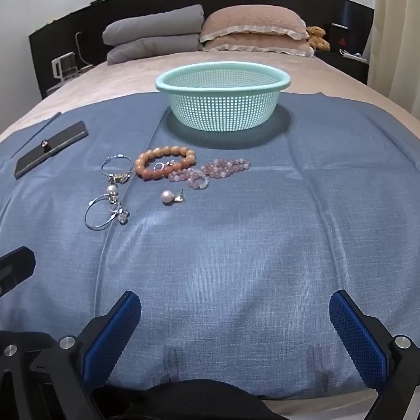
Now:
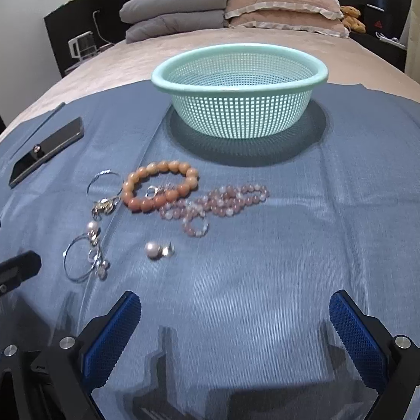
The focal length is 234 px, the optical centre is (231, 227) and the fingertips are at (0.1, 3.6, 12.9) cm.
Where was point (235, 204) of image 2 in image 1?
[227, 169]
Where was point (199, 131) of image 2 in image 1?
[192, 127]
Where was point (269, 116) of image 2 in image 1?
[247, 112]
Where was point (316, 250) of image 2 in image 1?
[290, 194]
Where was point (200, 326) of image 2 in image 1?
[210, 243]
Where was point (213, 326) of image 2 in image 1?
[221, 241]
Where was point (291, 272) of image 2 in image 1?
[273, 206]
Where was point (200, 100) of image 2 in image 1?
[194, 100]
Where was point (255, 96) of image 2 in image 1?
[237, 96]
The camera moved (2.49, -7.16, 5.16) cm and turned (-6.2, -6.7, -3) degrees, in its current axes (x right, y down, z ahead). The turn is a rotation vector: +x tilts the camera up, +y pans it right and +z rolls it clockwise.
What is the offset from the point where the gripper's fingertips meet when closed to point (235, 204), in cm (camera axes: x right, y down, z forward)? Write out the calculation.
In image 1: (227, 169)
Lens distortion: small
Corrected for the turn = (227, 169) rotated by (6.2, 6.7, 3) degrees = (259, 141)
Parallax in y = 141 − 204 = -63 px
Pixels from centre = 141 − 227 = -86 px
Depth = (focal length × move down − pixels from centre × move ahead) ÷ parallax = (234 × (-7.16) − (-86) × 5.16) ÷ (-63) = (-1675.44 − (-443.76)) ÷ (-63) = -1231.68 ÷ (-63) = 19.6 cm
Right of the camera = (x − centre x) × depth ÷ focal length = (235 − 231) × 19.6 ÷ 234 = 0.3 cm
Down from the camera = (y − centre y) × depth ÷ focal length = (204 − 227) × 19.6 ÷ 234 = -1.9 cm
Offset = (right, down, depth) − fingertips = (0.3, -1.9, 19.6) − (0.1, 3.6, 12.9) = (0.2, -5.5, 6.7) cm
Between the fingers? no
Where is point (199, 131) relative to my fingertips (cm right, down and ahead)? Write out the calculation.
In image 1: (192, 127)
Lens distortion: too large to triangulate
Depth by eye ≈ 24.8 cm
Right of the camera ≈ -3.6 cm
Down from the camera ≈ -10.9 cm
Offset = (right, down, depth) − fingertips = (-3.6, -10.9, 24.8) − (0.1, 3.6, 12.9) = (-3.7, -14.5, 11.9) cm
Between the fingers? no
